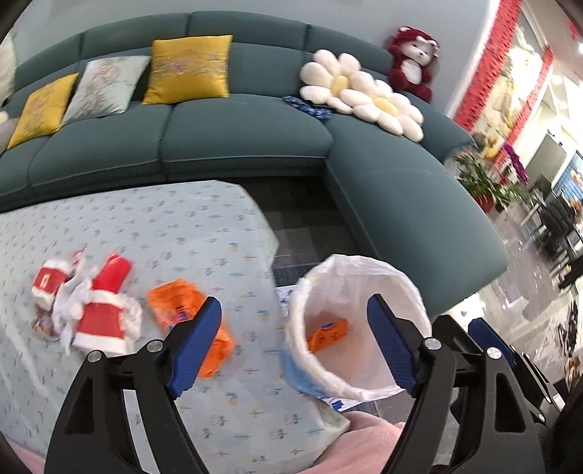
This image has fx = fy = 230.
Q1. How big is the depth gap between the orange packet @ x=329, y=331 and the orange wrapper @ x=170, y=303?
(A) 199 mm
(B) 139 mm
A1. (A) 199 mm

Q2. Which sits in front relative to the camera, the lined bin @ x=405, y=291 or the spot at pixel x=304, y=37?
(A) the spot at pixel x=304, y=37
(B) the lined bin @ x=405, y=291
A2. (B) the lined bin @ x=405, y=291

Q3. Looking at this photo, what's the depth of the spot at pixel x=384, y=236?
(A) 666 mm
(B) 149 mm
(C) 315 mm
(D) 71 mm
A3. (A) 666 mm

